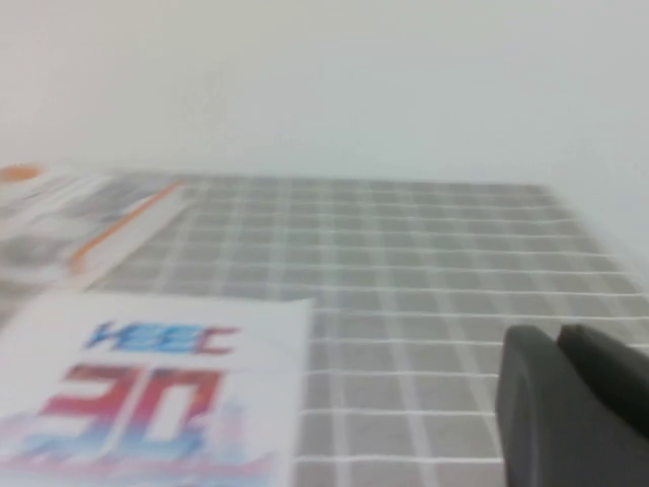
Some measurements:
From this vantage point, how far off is the HEEC catalogue at (153, 397), in inches?
~15.0 inches.
need distance the HEEC catalogue at (153, 397) to the surface at (91, 64)
[inches]
~17.5 inches.
Give the depth of the surface at (558, 400) relative to the camera. [inches]
~3.3 inches.
Depth of the surface at (543, 380) from the viewer, in inches?
~3.6 inches.
